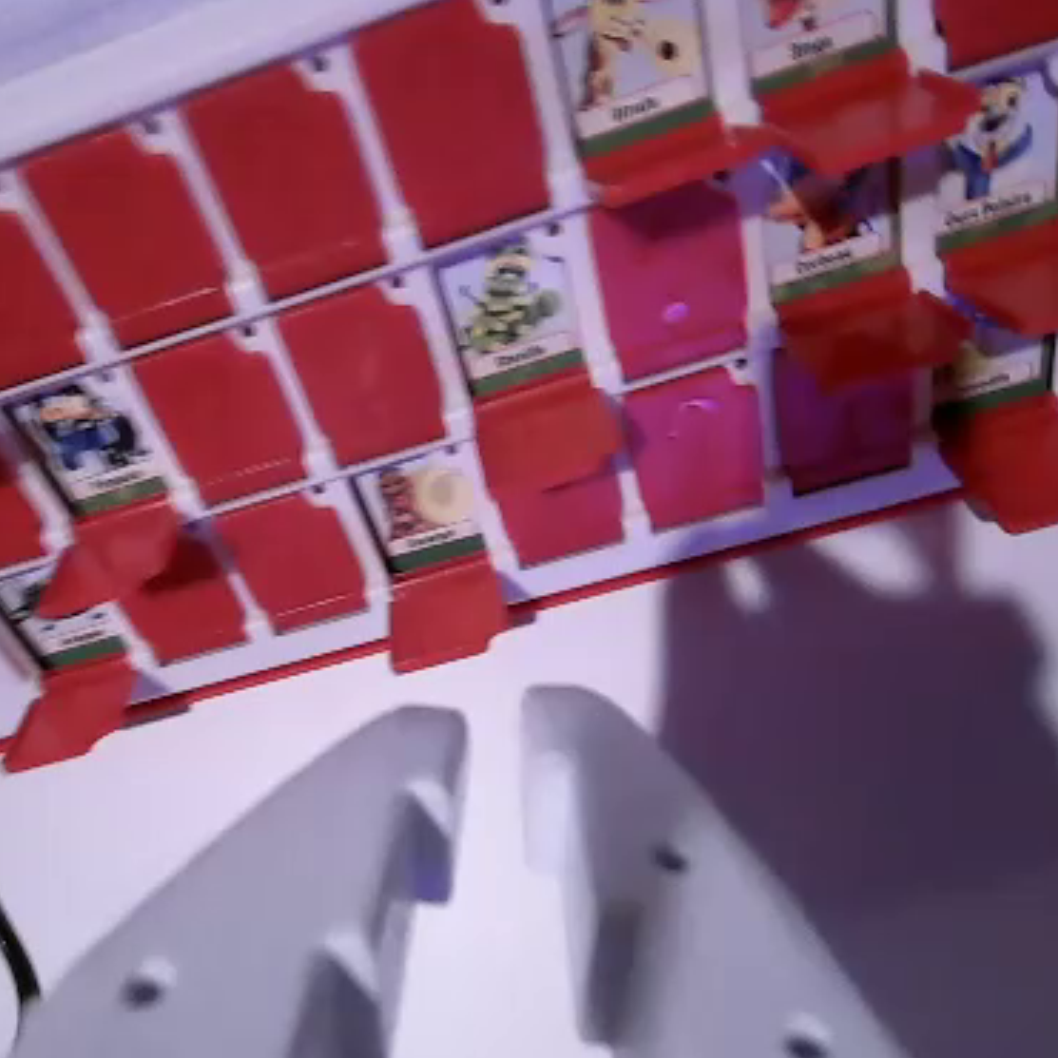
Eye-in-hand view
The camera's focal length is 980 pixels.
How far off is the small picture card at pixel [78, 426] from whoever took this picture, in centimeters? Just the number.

21.1

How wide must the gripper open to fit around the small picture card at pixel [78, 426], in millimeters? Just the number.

26

